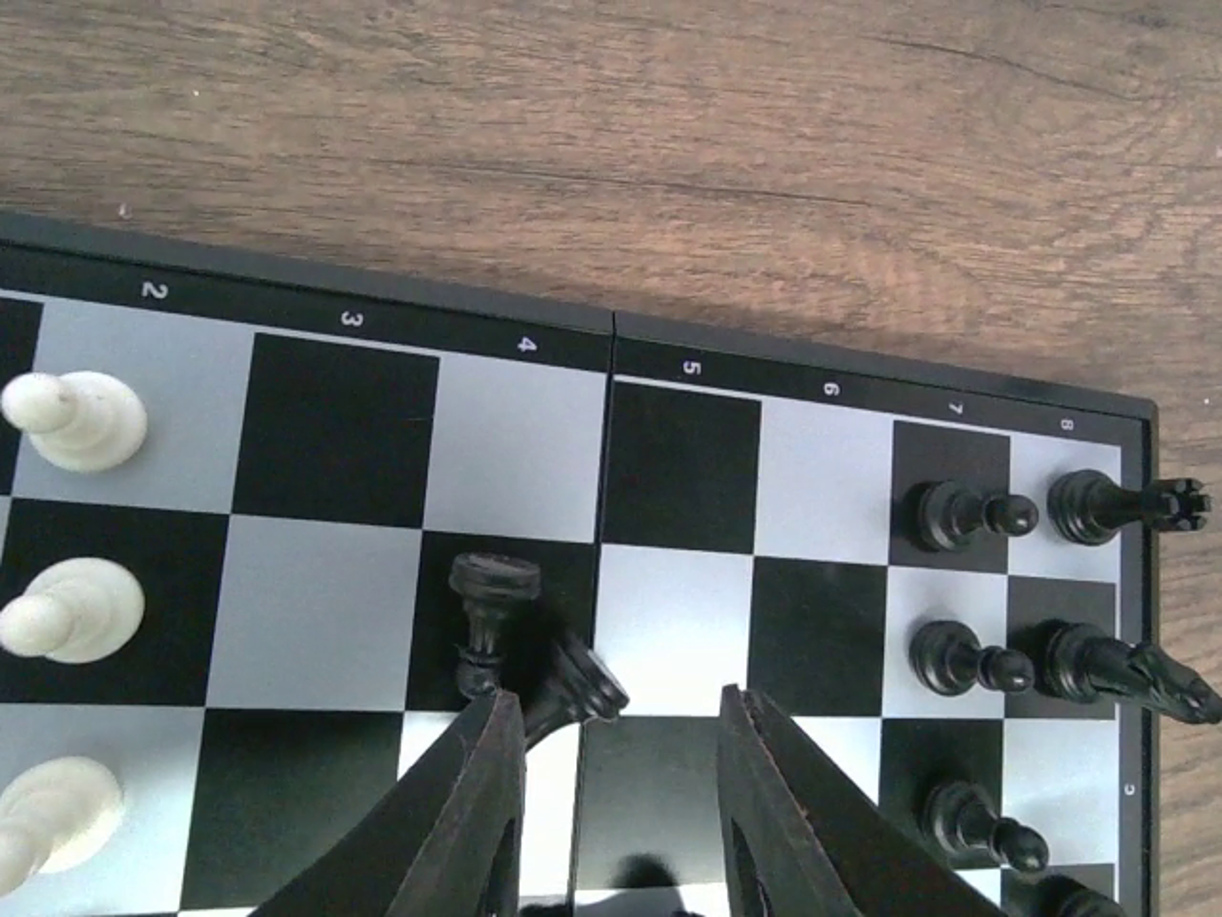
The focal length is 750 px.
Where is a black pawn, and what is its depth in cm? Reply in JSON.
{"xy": [948, 658], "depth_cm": 15.2}
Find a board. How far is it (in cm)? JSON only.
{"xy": [358, 428], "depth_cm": 13.2}
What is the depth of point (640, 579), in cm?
14.4
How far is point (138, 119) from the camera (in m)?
0.142
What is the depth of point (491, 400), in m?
0.139
